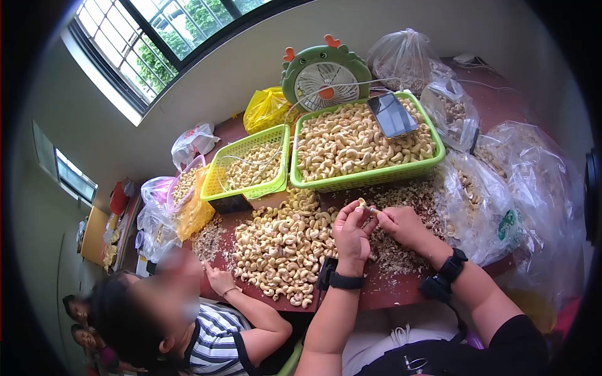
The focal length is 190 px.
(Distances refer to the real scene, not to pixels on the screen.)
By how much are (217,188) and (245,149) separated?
6.98 inches

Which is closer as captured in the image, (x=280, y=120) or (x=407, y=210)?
(x=407, y=210)

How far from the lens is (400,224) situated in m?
0.308

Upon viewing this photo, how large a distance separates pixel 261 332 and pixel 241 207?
15.27 inches

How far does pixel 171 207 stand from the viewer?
2.380 feet

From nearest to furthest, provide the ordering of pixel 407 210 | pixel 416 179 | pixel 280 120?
1. pixel 407 210
2. pixel 416 179
3. pixel 280 120

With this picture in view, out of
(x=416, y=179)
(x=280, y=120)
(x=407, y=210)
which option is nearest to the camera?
(x=407, y=210)

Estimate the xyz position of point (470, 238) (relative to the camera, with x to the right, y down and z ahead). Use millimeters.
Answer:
(326, 81, 273)

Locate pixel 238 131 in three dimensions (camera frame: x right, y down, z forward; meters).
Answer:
(-0.348, -0.333, 0.900)

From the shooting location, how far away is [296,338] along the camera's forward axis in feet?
1.261

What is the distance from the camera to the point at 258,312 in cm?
36.7

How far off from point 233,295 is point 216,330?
10.0cm

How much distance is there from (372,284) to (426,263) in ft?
0.396

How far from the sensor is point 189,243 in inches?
25.39

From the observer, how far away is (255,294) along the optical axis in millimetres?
432

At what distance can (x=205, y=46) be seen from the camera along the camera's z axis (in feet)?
2.496

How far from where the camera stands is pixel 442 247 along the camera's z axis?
10.59 inches

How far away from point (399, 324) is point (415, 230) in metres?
0.286

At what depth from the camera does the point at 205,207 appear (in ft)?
2.004

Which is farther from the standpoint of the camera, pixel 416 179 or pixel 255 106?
pixel 255 106

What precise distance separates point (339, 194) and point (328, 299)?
0.257 meters

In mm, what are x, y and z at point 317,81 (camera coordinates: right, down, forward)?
(33, -327, 475)
